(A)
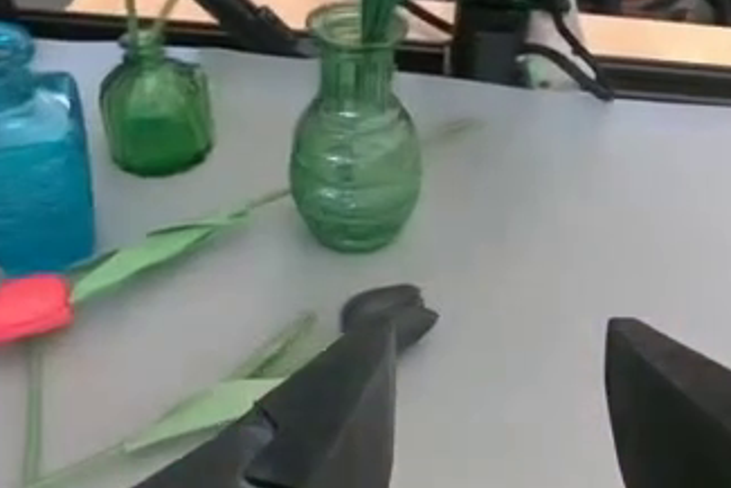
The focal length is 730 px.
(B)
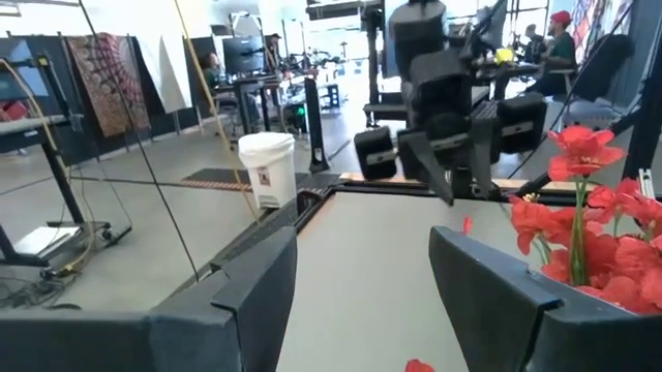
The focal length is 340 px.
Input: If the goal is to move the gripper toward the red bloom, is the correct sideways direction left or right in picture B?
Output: right
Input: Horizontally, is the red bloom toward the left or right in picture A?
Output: left
